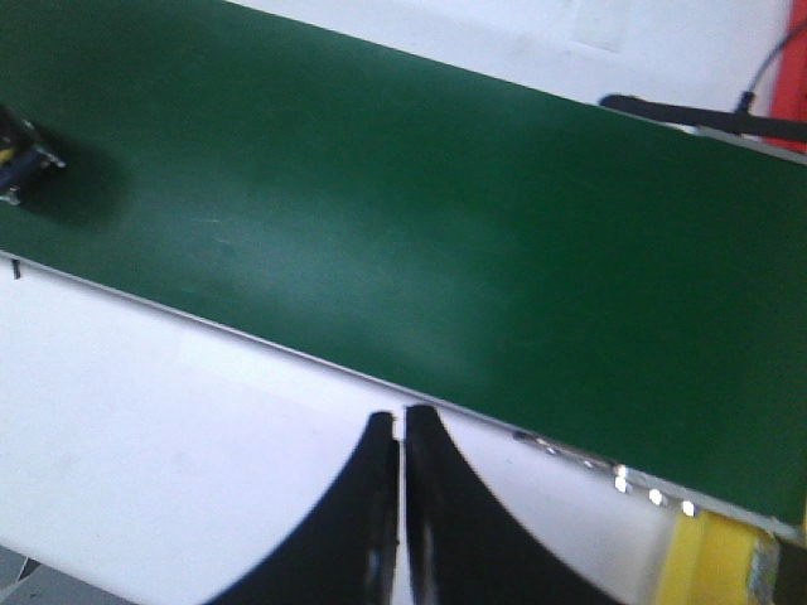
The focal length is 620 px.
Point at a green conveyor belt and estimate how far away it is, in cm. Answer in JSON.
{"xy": [581, 274], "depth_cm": 27.3}
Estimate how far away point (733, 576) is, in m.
0.307
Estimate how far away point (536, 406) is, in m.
0.262
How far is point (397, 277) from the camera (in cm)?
27.4
